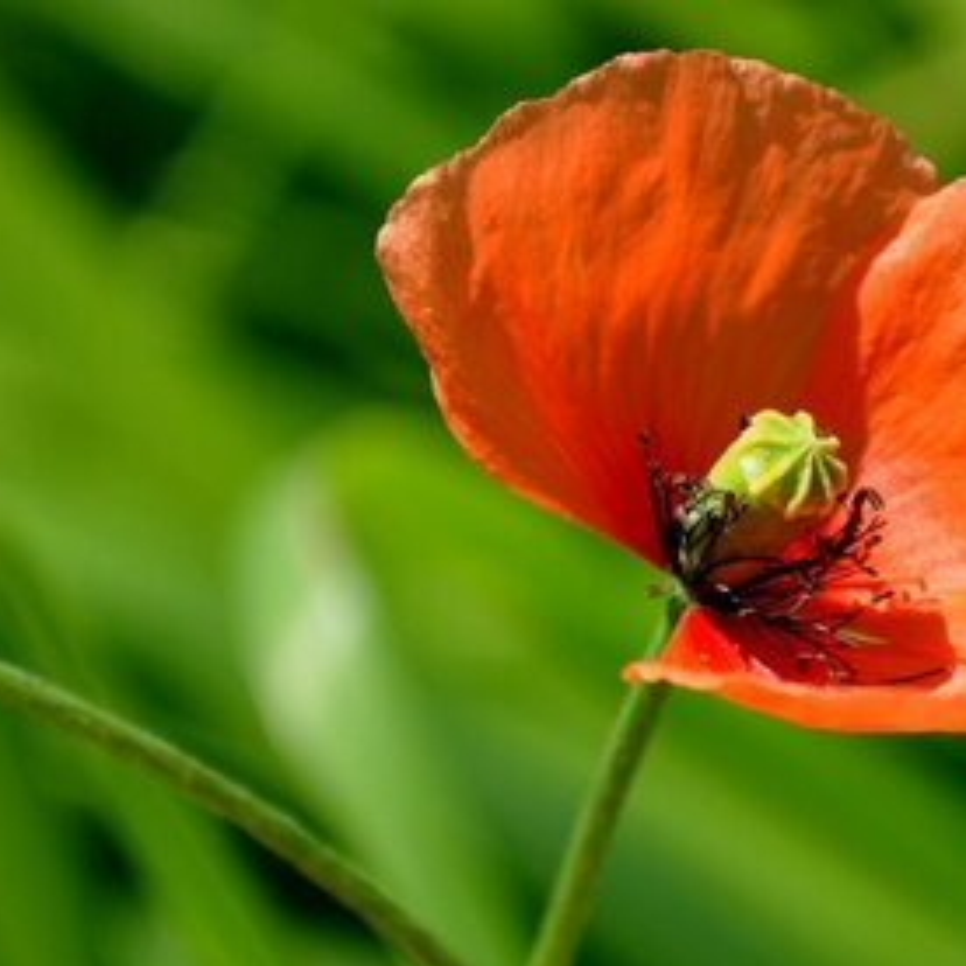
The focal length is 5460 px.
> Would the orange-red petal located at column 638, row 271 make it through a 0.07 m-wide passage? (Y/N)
Y
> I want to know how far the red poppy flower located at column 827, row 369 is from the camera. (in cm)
approx. 33.6 cm
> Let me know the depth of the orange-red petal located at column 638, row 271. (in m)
approx. 0.324 m
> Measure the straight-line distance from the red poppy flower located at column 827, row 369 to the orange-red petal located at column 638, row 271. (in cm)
approx. 1.8 cm
